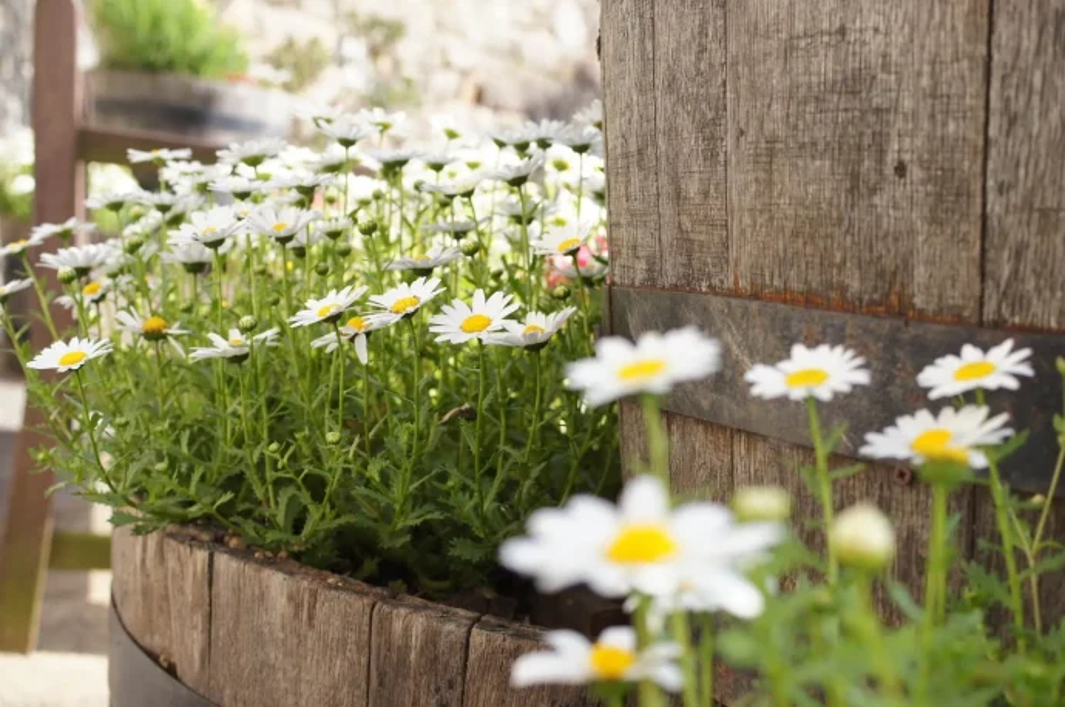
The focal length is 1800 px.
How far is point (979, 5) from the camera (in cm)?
56.2
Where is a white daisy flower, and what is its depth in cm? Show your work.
Position in the image: (642, 547)
Endpoints: (507, 541), (778, 541)
Size in the image = 778 - 507 = 271 px
Actual size ≈ 5.8 cm
Depth = focal length × actual size / size in the image = 1800 × 5.8 / 271 = 38.5 cm
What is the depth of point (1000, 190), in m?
0.568
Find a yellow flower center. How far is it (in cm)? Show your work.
Position in the image: (642, 545)
Endpoints: (607, 550), (675, 541)
Size in the image = √((675 - 607)² + (550 - 541)²) = 69 px
Actual size ≈ 1.5 cm
Depth = focal length × actual size / size in the image = 1800 × 1.5 / 69 = 39.1 cm
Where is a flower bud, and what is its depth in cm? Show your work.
Position in the image: (863, 537)
Endpoints: (846, 510), (883, 567)
Size in the image = √((883 - 846)² + (567 - 510)²) = 68 px
Actual size ≈ 1.4 cm
Depth = focal length × actual size / size in the image = 1800 × 1.4 / 68 = 37.1 cm
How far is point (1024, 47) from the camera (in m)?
0.555
